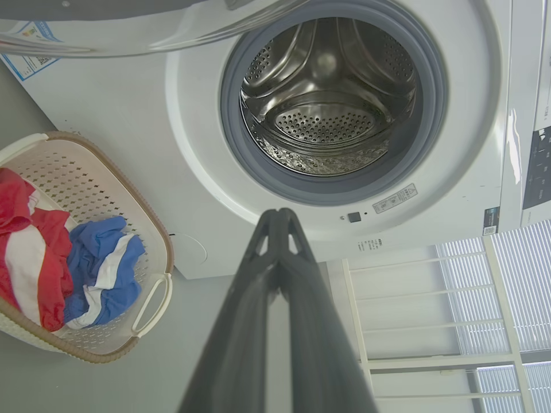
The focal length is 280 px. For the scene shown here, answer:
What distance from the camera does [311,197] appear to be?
21.38 inches

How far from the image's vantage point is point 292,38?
0.69 m

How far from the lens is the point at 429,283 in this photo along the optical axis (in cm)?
177.1

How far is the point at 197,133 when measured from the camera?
1.600ft

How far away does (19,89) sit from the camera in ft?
1.58

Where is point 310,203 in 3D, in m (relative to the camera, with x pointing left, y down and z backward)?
(-0.067, -0.005, -0.552)

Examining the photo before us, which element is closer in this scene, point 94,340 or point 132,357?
point 94,340

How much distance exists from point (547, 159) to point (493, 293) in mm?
1534

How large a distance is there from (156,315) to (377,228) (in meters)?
0.42

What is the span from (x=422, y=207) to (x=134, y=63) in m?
0.53

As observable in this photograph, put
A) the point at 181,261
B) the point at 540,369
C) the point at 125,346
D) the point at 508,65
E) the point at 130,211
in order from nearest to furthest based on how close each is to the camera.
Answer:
1. the point at 508,65
2. the point at 125,346
3. the point at 130,211
4. the point at 181,261
5. the point at 540,369

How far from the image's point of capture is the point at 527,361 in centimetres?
146.0

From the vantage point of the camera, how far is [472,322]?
1.60 meters

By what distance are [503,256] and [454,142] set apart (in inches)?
62.75

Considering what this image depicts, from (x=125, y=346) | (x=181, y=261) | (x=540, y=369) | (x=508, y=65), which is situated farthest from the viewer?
(x=540, y=369)

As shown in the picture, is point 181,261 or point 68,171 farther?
point 181,261

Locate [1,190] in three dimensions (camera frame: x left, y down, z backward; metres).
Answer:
(0.308, -0.018, -0.318)

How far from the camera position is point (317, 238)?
1.910 feet

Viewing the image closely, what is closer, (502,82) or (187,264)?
(502,82)

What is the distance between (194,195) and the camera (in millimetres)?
553

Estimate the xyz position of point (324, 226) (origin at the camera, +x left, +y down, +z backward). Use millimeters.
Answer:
(-99, 41, -578)

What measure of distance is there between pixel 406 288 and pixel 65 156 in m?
1.94

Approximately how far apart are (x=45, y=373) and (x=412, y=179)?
0.68 m
